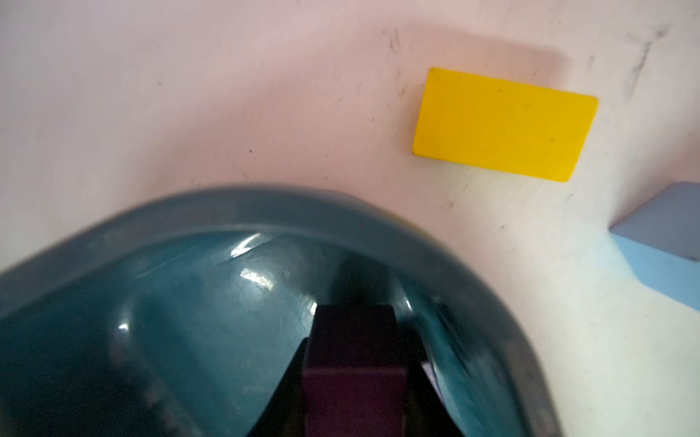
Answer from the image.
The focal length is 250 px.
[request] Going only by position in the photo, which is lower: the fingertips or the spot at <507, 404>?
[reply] The spot at <507, 404>.
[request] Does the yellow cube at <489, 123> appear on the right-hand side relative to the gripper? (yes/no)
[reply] Yes.
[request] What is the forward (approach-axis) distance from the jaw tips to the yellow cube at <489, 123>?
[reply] About 1.7 centimetres.
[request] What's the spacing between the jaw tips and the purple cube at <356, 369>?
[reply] About 2.7 centimetres.
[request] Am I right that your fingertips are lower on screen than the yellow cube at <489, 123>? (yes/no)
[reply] Yes.
